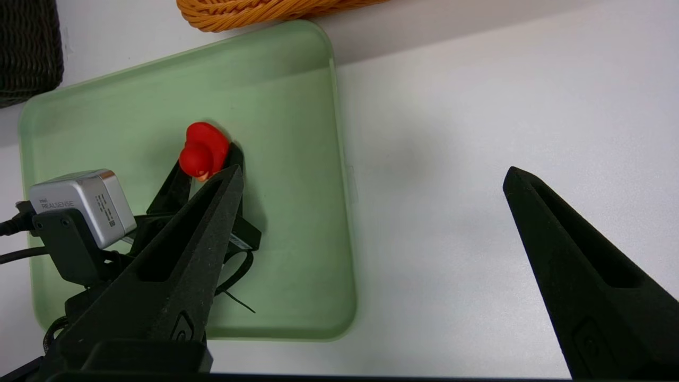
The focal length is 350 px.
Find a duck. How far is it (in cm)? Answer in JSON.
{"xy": [202, 150], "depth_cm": 28.7}
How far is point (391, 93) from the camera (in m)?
0.28
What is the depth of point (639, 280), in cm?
7.0
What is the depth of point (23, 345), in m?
0.41
